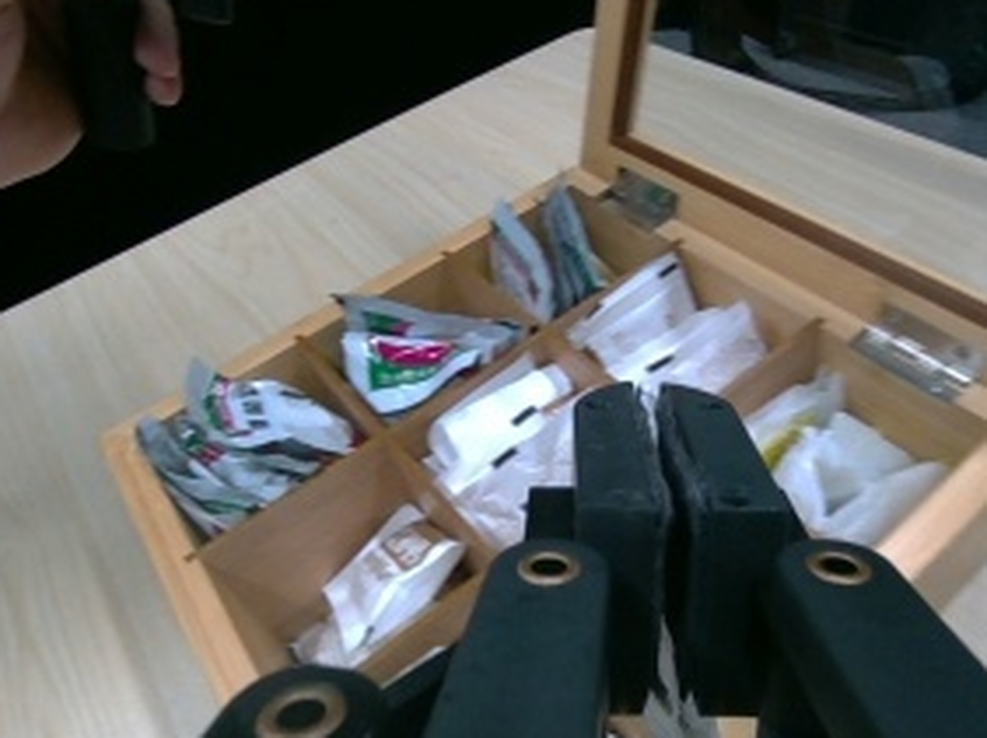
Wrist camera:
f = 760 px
**Question:** Suppose a robot drags the box near <971, 362> a little to the left. Relative to the image, is that toward the centre or away from the centre?
**Answer:** Toward the centre

**Question:** Which side, right or left, should the arm veer to avoid clipping the box near <971, 362>?
**Answer:** Left

